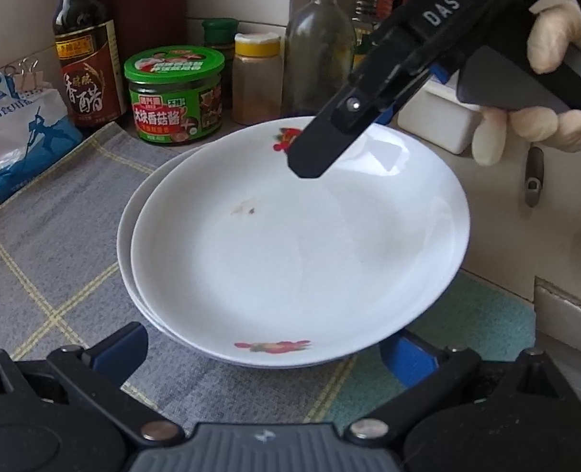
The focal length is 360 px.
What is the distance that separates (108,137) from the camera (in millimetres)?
325

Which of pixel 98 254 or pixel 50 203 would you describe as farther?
pixel 50 203

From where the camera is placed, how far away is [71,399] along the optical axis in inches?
2.72

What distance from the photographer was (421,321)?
200 mm

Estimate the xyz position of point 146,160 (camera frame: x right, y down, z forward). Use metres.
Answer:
(-0.134, -0.071, 0.310)

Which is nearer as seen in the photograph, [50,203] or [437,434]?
[437,434]

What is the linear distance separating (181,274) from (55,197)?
17.8 cm

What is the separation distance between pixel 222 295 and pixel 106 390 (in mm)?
114

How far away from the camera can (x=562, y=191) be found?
344 mm

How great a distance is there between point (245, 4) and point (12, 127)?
0.922ft

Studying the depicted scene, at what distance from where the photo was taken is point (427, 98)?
0.34m

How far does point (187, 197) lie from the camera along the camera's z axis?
0.706ft

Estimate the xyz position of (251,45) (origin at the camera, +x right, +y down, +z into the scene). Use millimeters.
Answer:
(-36, -189, 319)

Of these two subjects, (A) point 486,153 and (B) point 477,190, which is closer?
(A) point 486,153

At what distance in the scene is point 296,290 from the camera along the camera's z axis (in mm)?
184

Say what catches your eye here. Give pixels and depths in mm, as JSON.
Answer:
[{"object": "grey checked cloth", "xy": [29, 284], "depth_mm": 196}, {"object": "dark vinegar bottle", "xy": [87, 54], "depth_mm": 279}, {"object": "green-lidded jar", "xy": [173, 97], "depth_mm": 298}, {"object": "spice jar", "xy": [257, 78], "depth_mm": 341}, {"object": "salt bag", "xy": [5, 130], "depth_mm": 246}]

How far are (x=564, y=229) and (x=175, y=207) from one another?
0.36m

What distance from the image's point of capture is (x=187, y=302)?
167 millimetres
